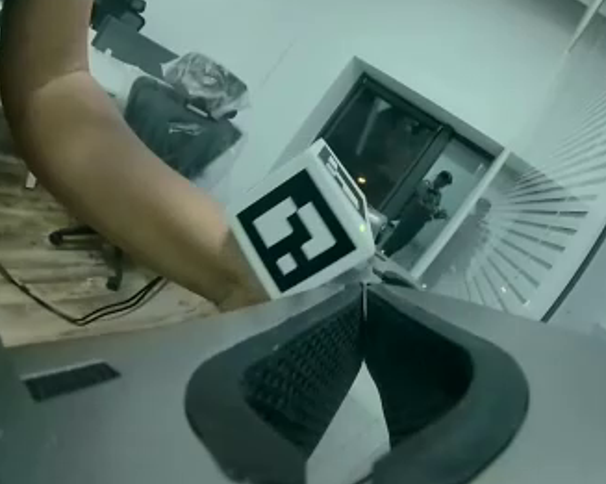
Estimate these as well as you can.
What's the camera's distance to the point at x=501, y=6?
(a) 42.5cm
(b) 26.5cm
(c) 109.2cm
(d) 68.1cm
(c) 109.2cm
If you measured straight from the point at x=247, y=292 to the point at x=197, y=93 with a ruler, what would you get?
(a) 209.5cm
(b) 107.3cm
(b) 107.3cm
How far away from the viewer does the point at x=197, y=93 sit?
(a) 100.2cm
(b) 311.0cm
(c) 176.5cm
(a) 100.2cm
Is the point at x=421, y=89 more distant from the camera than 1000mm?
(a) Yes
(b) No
(a) Yes
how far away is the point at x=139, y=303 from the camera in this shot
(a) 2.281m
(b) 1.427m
(b) 1.427m
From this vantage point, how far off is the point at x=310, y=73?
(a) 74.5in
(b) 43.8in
(a) 74.5in
